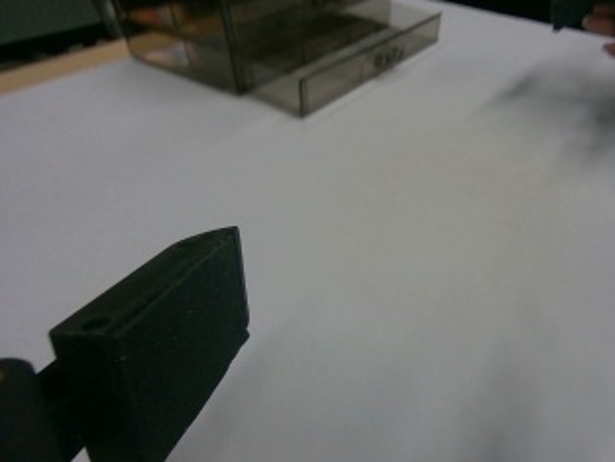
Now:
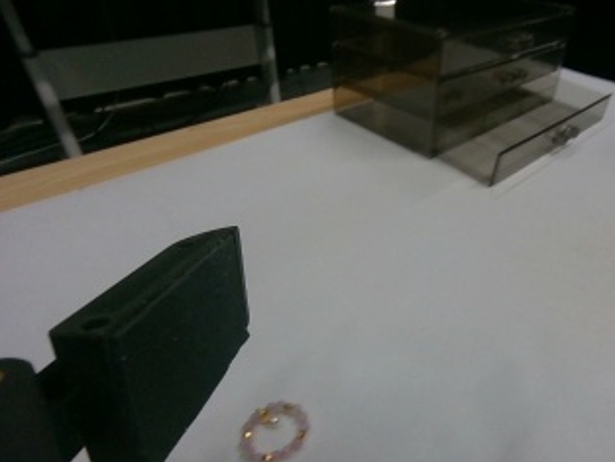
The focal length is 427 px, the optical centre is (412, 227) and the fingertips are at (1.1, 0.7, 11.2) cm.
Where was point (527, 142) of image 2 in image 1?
[338, 66]
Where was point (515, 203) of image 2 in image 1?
[332, 133]
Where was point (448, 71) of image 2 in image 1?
out of view
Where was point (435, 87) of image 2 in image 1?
[220, 13]
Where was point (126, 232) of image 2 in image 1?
out of view
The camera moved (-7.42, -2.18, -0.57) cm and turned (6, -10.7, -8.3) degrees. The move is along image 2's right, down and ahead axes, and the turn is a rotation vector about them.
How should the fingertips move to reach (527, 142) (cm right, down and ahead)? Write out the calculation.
In image 1: (338, 66)
Lens distortion: small
Without the rotation = (338, 66) rotated by (-6, 10.7, 8.3) degrees = (439, 114)
Disparity in x = 439 - 527 = -88 px
Pixels from centre = 439 - 412 = 27 px
Depth = (focal length * move right - pixels from centre * move ahead) / disparity = (427 * (-7.42) - 27 * (-0.57)) / (-88) = (-3168.34 - (-15.39)) / (-88) = -3152.95 / (-88) = 35.8 cm
Right of the camera = (x - centre x) * depth / focal length = (527 - 412) * 35.8 / 427 = 9.6 cm
Down from the camera = (y - centre y) * depth / focal length = (142 - 227) * 35.8 / 427 = -7.1 cm
Offset = (right, down, depth) - fingertips = (9.6, -7.1, 35.8) - (1.1, 0.7, 11.2) = (8.5, -7.8, 24.6) cm
Between the fingers? no
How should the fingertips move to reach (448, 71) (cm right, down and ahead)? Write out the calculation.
In image 1: out of view, so can't triangulate
Depth ≈ 34.2 cm
Right of the camera = (x - centre x) * depth / focal length = (448 - 412) * 34.2 / 427 = 2.9 cm
Down from the camera = (y - centre y) * depth / focal length = (71 - 227) * 34.2 / 427 = -12.5 cm
Offset = (right, down, depth) - fingertips = (2.9, -12.5, 34.2) - (1.1, 0.7, 11.2) = (1.8, -13.2, 23.0) cm
Between the fingers? no
